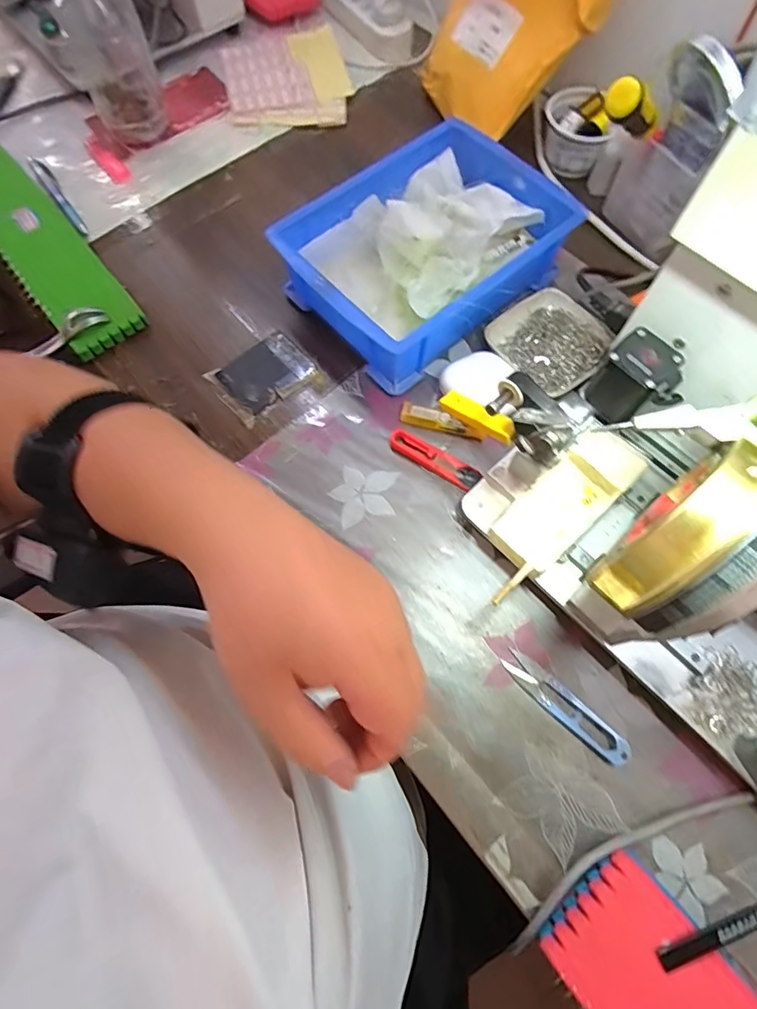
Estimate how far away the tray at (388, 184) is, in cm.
48.2
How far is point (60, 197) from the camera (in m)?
0.554
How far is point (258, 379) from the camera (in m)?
0.477
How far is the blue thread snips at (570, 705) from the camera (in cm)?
37.2
